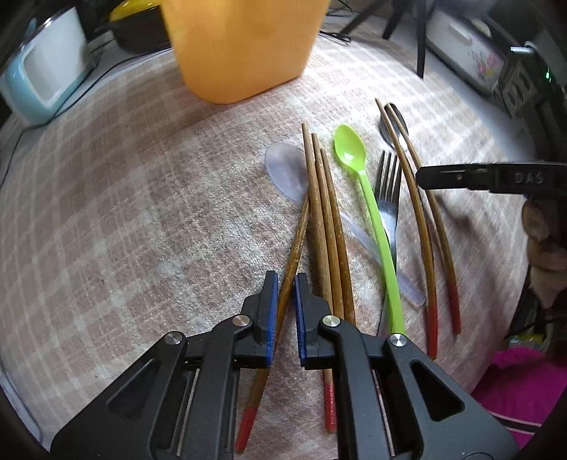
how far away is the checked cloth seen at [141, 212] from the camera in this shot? About 118 millimeters.
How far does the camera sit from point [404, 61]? About 244 millimeters.
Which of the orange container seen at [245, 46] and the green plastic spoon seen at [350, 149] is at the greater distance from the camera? The green plastic spoon.
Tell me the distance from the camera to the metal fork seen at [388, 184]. About 146 millimeters.
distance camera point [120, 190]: About 120 millimeters.
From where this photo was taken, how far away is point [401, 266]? About 128 millimeters.
